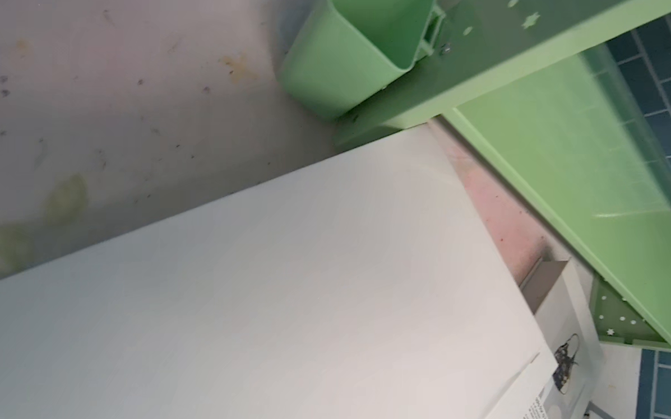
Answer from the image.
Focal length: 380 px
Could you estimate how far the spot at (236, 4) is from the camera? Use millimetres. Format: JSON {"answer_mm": 301}
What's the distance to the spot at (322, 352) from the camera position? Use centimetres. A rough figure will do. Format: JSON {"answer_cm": 18}
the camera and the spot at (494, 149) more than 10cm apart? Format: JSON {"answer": true}
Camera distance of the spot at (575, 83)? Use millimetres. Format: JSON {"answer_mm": 311}
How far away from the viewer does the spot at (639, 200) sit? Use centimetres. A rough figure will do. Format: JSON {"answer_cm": 37}
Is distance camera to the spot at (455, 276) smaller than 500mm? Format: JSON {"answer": true}
